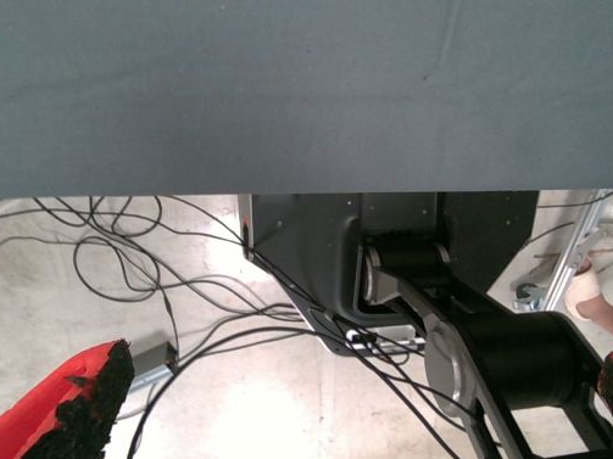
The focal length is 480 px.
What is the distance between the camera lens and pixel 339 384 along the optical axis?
1.667 m

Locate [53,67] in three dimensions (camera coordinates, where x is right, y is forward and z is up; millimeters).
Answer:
(-120, 232, 77)

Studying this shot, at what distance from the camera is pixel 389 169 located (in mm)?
280

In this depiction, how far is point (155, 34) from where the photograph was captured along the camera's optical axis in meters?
0.232

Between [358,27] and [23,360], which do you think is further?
[23,360]

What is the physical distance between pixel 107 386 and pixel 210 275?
1.310 meters

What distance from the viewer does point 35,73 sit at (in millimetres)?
232

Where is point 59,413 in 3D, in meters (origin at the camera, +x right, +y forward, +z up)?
(-0.038, 0.073, -0.029)

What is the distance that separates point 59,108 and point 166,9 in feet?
0.238

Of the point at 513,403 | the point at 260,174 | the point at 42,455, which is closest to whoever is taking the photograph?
the point at 42,455

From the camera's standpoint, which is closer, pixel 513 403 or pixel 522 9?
pixel 522 9

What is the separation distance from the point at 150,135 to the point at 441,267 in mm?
792

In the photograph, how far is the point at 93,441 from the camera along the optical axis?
0.079 m

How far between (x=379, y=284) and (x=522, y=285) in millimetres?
831

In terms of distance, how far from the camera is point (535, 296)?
1.516 meters

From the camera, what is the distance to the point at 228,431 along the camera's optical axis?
5.610 feet

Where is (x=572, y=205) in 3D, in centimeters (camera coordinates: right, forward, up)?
(81.9, 143.3, 7.5)

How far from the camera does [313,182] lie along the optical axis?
0.277 m

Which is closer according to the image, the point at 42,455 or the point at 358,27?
the point at 42,455

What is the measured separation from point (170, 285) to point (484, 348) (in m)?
1.005

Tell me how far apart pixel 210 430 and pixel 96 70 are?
5.521 feet

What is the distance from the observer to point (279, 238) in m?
0.981

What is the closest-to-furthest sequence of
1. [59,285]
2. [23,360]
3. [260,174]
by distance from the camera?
[260,174] → [59,285] → [23,360]
